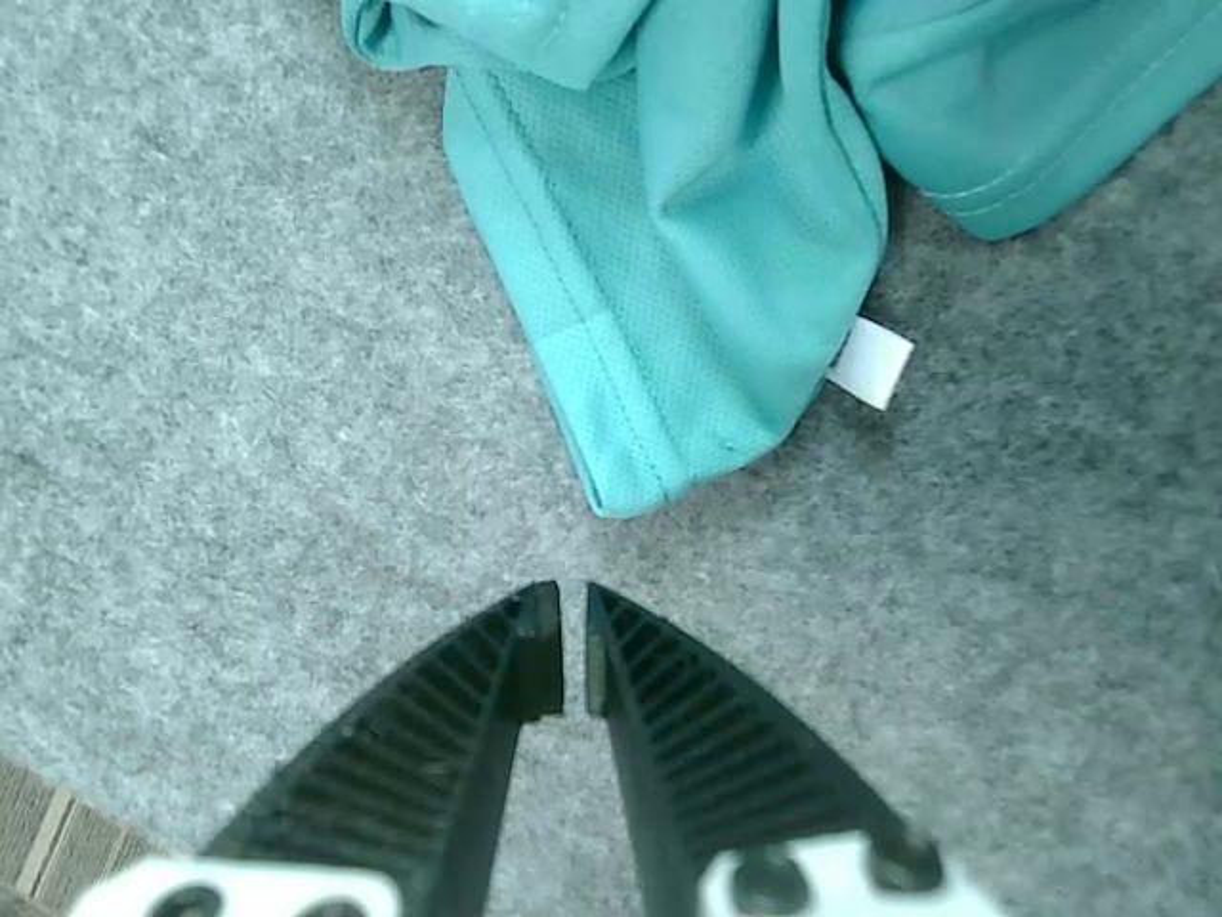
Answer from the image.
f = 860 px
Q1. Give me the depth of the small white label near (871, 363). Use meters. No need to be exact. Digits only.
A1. 0.16

